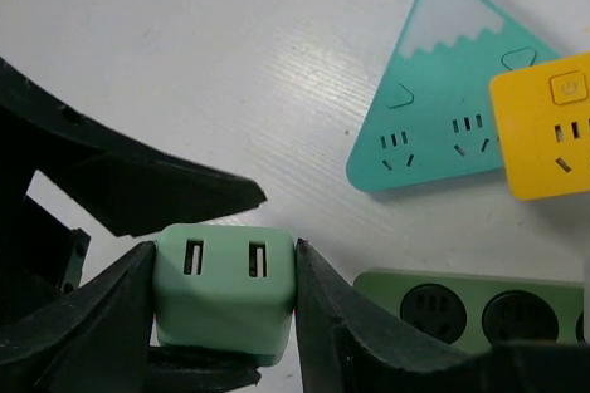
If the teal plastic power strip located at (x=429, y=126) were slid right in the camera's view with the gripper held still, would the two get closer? no
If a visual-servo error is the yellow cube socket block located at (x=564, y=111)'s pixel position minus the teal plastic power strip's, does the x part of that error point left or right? right
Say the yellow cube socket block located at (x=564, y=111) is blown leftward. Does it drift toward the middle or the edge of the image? the middle
